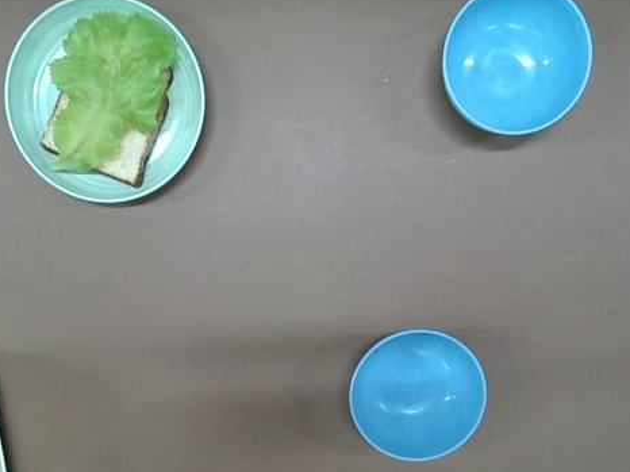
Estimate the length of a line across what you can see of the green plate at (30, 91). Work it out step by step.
Real size ≈ 20.0 cm
Edges: (30, 24), (177, 171)
Apparent size = √((177 − 30)² + (171 − 24)²) = 208 px
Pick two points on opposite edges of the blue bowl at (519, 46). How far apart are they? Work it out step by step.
Real size ≈ 13.0 cm
Edges: (444, 57), (591, 57)
Apparent size = 591 − 444 = 147 px
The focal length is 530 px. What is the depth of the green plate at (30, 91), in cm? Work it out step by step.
Depth = focal length × real size / apparent size = 530 × 20.0 / 208 = 51.0 cm
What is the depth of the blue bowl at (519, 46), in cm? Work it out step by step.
Depth = focal length × real size / apparent size = 530 × 13.0 / 147 = 46.9 cm
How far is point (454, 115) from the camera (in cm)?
52.6
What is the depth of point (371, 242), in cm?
54.5
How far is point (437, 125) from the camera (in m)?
0.527
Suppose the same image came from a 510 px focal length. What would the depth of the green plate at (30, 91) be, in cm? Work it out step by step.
Depth = focal length × real size / apparent size = 510 × 20.0 / 208 = 49.0 cm
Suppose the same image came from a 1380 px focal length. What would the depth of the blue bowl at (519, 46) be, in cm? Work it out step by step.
Depth = focal length × real size / apparent size = 1380 × 13.0 / 147 = 122.0 cm
